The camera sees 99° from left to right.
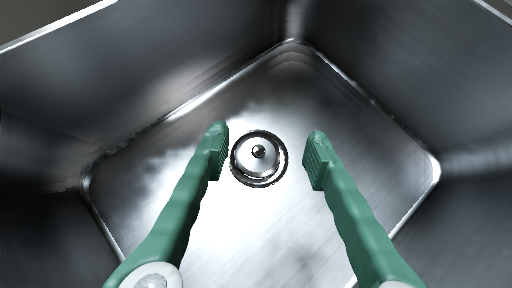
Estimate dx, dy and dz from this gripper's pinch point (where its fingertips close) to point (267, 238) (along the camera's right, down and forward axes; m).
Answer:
(0.006, 0.124, 0.112)

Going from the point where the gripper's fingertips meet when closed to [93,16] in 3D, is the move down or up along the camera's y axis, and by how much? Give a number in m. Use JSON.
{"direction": "up", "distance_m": 0.110}

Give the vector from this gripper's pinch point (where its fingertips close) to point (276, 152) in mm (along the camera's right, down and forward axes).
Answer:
(22, 11, 147)

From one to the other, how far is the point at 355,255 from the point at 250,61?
35.0 cm

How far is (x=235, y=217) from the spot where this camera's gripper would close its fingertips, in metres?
0.16

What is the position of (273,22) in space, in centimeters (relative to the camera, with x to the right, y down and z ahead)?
(2.8, -19.6, 35.2)

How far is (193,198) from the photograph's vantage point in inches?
4.08

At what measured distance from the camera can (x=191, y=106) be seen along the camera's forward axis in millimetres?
349

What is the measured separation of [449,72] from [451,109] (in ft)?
0.17

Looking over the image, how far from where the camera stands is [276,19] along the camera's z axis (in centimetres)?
35.1

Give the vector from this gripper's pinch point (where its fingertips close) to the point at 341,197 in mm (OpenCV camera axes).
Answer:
(37, 27, -60)

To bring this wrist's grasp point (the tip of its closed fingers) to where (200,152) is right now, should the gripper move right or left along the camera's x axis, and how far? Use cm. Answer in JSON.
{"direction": "left", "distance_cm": 4.3}

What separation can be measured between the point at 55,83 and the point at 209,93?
19.2 centimetres

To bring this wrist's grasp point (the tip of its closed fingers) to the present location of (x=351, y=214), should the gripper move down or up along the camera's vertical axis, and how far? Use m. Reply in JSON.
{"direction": "down", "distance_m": 0.033}

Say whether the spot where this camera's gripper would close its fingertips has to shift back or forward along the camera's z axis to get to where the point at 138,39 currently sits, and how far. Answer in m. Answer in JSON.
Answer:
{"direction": "forward", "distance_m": 0.050}

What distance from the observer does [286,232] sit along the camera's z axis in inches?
11.51

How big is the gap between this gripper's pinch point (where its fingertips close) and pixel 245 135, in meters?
0.16

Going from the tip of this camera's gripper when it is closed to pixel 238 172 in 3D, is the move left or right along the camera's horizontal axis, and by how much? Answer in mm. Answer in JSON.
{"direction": "left", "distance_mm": 34}

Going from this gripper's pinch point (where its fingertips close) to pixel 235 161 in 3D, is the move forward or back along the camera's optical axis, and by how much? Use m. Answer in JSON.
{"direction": "forward", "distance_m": 0.141}

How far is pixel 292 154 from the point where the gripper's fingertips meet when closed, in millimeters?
162
